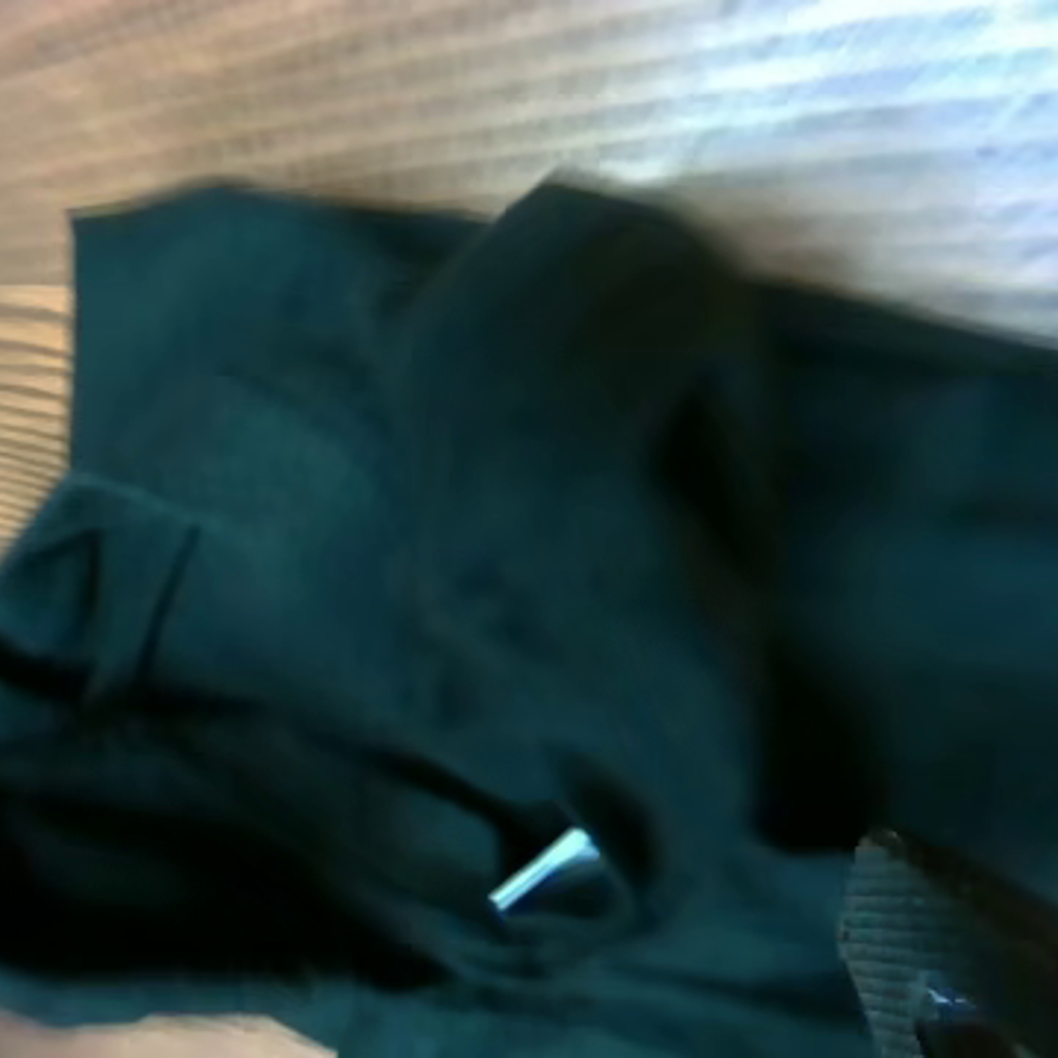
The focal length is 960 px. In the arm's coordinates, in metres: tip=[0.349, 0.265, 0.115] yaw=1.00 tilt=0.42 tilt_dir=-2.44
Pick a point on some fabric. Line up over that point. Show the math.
Fabric: at (559, 533)
Where the gripper would land: (591, 595)
Gap right in the image: about -0.006 m
Gap up in the image: about 0.011 m
Image right, in the arm's axes = (cos(yaw), sin(yaw)) = (cos(1.00), sin(1.00)) = (0.540, 0.841)
Image up, in the arm's axes = (-sin(yaw), cos(yaw)) = (-0.841, 0.540)
Move = gap right * image right + gap up * image up = -0.006 * (0.540, 0.841) + 0.011 * (-0.841, 0.540) = (-0.012, 0.001) m
New position = tip + move = (0.349, 0.265) + (-0.012, 0.001) = (0.337, 0.266) m
Length of the move = sqrt((-0.012)^2 + 0.001^2) = 0.012 m
Lined up already (within 0.02 m)? 0.012 < 0.02, so yes
